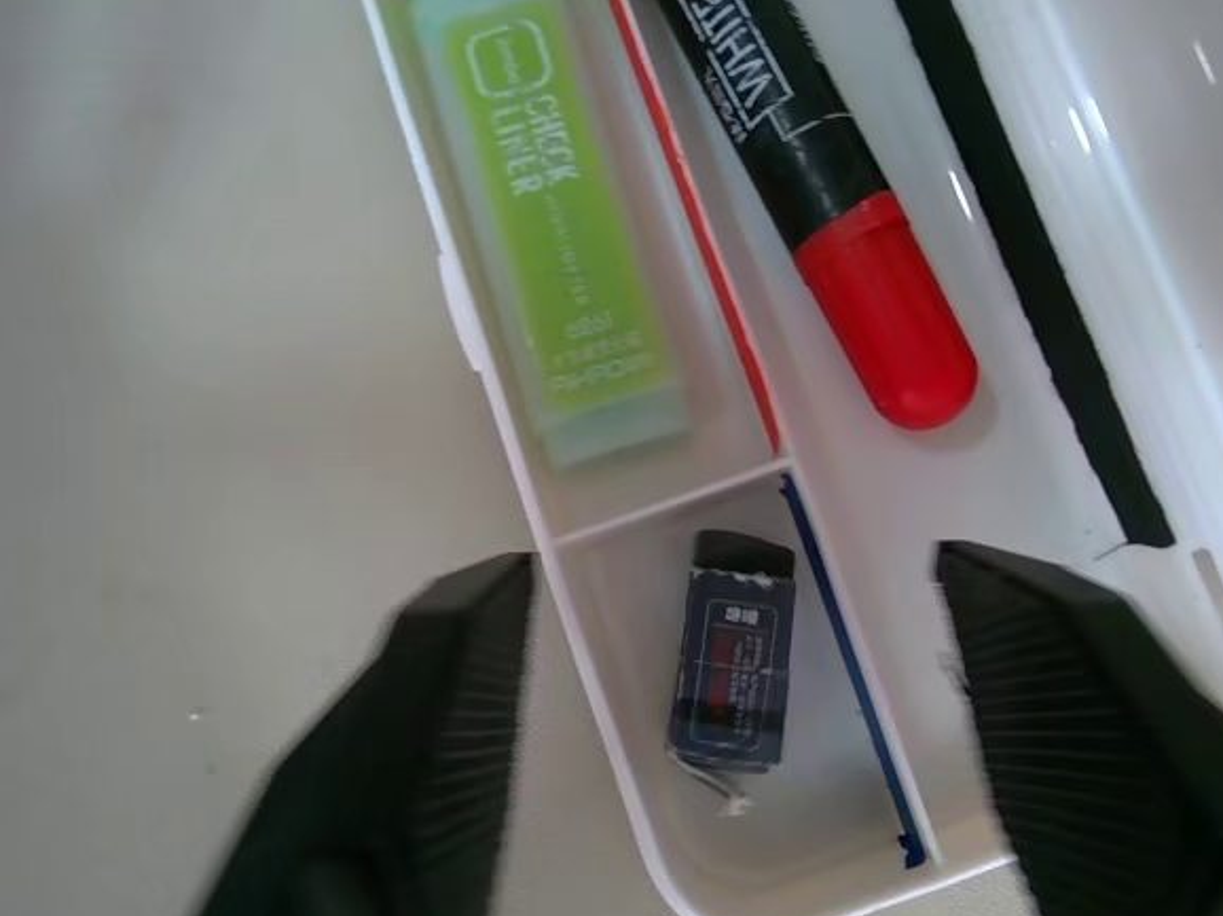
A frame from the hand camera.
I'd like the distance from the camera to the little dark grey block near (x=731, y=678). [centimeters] It's roughly 12.7 cm from the lens.
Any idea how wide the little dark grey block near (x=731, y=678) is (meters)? Around 0.016 m across.
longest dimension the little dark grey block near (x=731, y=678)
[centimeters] Approximately 3.6 cm.
